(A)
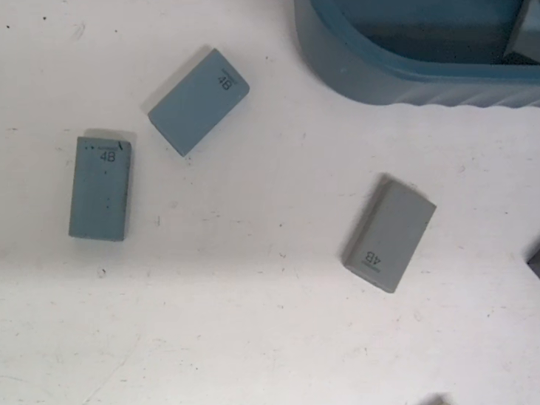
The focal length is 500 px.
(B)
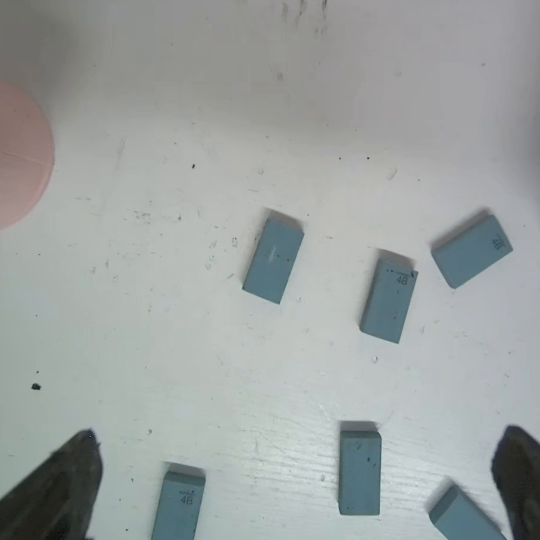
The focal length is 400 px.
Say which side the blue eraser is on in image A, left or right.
Left

